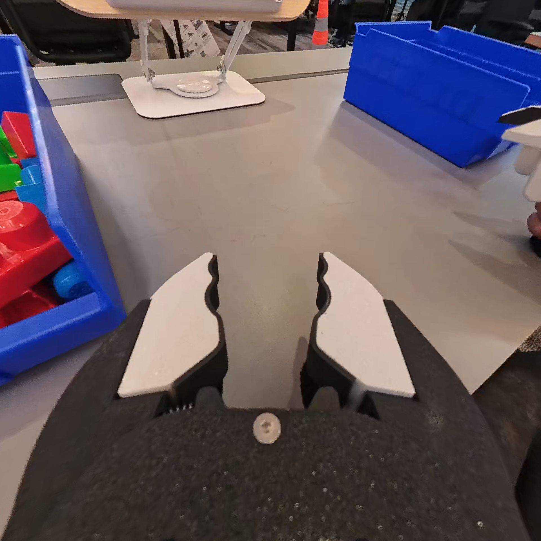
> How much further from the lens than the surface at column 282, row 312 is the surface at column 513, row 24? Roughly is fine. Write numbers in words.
one hundred seven centimetres
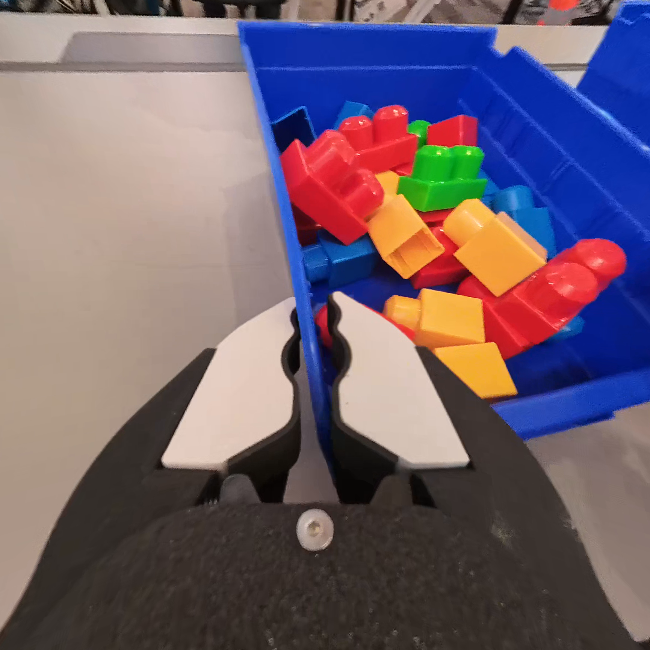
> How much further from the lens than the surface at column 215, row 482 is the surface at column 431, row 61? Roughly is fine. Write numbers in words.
nineteen centimetres
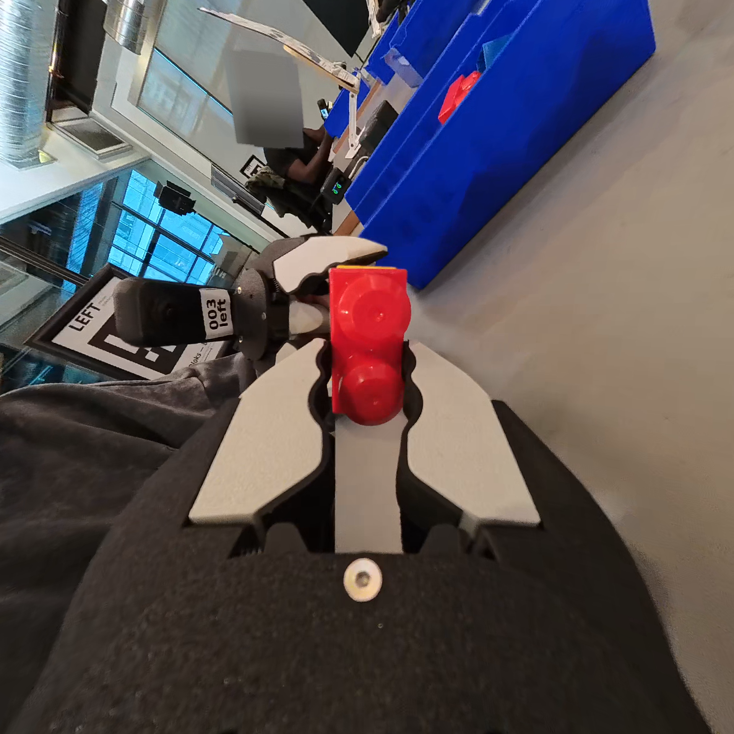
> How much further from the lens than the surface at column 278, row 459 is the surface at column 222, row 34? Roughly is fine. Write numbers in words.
three hundred fifty-five centimetres
